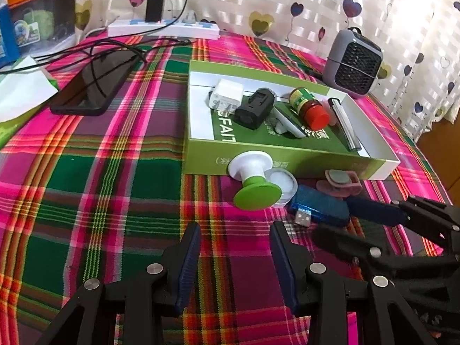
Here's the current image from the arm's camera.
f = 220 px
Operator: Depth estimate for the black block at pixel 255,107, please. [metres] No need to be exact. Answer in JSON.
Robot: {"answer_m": 0.21}
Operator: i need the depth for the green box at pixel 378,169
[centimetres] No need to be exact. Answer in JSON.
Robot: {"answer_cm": 20}
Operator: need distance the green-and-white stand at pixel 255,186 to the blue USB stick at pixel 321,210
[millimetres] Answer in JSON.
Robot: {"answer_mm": 61}
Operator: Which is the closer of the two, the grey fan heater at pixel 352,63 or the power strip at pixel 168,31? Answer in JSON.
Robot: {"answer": "grey fan heater"}
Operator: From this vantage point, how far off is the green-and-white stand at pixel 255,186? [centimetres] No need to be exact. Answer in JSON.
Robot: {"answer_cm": 14}
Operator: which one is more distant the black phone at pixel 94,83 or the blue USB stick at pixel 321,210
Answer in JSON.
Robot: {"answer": "black phone"}
